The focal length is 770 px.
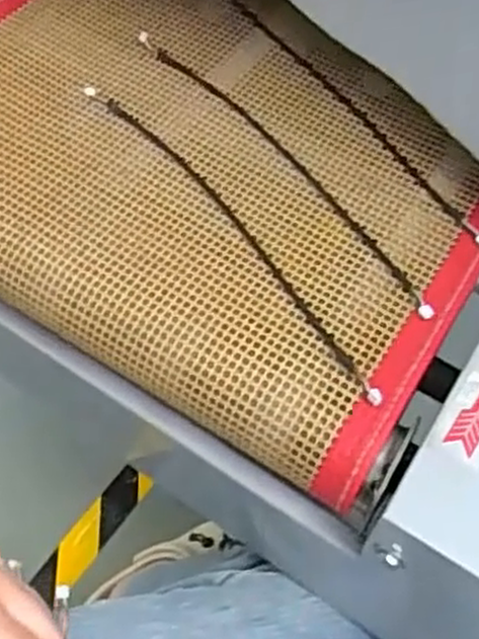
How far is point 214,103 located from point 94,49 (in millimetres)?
99

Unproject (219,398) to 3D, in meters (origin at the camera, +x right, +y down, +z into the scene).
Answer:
(-0.010, 0.040, 0.402)

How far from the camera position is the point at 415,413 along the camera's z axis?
1.265ft

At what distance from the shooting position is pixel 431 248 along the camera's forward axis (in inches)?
17.40

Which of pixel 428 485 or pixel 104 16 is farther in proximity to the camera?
pixel 104 16

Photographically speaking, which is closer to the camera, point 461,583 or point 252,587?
point 461,583

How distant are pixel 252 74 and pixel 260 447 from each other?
10.26 inches

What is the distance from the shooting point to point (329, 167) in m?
0.48

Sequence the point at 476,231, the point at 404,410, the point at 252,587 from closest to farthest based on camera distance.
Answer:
the point at 404,410, the point at 476,231, the point at 252,587

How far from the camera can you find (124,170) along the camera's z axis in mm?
473

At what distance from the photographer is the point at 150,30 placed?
533mm

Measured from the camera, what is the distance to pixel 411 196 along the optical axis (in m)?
0.46

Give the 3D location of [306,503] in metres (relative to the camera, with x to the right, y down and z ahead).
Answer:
(0.036, 0.099, 0.426)

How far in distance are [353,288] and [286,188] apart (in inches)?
3.18

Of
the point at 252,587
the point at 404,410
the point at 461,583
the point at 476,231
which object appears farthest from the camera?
the point at 252,587

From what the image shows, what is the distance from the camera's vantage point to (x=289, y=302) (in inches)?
16.59

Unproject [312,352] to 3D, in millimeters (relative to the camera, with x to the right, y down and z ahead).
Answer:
(38, 17, 404)

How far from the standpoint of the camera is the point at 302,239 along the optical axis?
1.460 ft

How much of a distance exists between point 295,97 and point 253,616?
328 mm

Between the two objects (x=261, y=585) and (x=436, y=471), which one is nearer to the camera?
(x=436, y=471)

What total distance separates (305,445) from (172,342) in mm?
88

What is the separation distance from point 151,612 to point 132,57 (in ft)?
1.17

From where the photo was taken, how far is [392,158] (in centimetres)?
48.1
